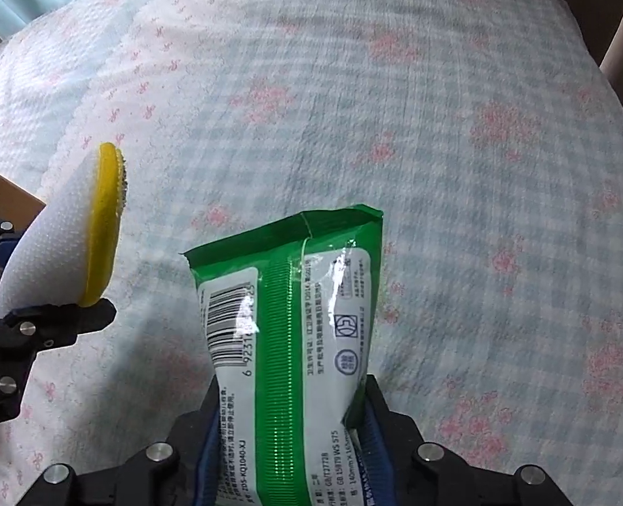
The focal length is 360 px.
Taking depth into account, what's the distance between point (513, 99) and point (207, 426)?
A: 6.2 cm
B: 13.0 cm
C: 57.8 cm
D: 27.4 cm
D
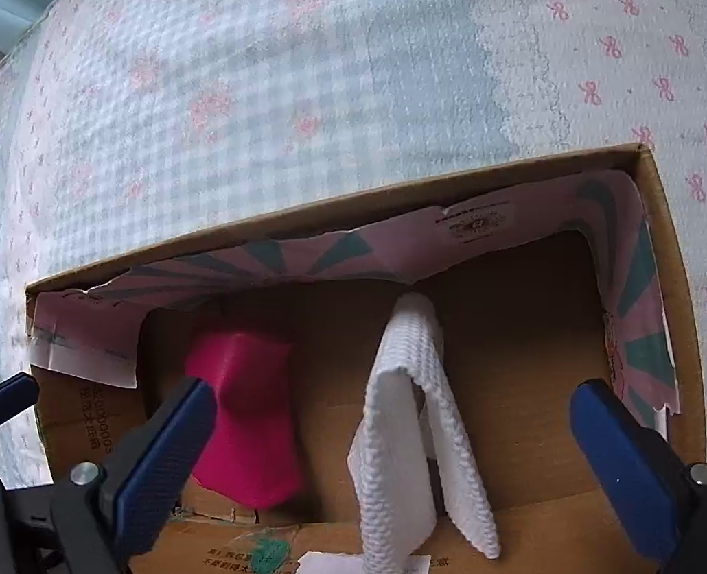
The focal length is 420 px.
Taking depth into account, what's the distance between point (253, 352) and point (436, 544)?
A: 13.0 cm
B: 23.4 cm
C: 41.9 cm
A
